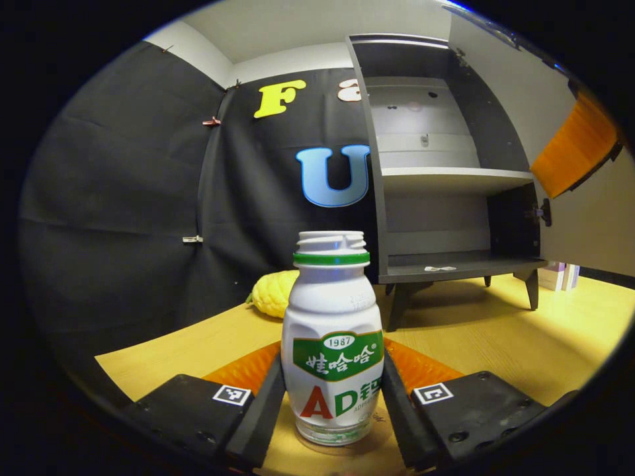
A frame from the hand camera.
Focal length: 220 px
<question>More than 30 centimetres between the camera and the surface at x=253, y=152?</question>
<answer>yes</answer>
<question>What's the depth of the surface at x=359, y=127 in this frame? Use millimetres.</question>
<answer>661 millimetres</answer>
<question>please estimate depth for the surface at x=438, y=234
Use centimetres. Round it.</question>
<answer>47 centimetres</answer>
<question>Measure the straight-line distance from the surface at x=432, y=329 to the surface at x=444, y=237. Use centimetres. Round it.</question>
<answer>28 centimetres</answer>
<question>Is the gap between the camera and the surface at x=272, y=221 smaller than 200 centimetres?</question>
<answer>yes</answer>
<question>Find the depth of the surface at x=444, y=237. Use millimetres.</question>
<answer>462 millimetres</answer>
